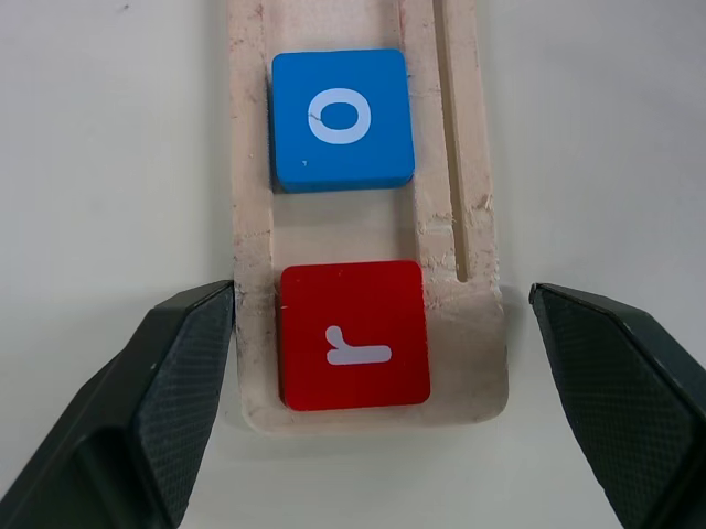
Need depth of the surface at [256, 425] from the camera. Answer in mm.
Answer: It's roughly 92 mm from the lens.
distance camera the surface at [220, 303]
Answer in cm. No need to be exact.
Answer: Looks like 9 cm.
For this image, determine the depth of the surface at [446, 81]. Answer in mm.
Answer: Somewhere near 102 mm.
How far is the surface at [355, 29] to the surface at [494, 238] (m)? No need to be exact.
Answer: 0.06 m or so.
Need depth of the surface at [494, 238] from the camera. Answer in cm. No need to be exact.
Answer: I'd estimate 10 cm.
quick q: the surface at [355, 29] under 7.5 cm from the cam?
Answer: no
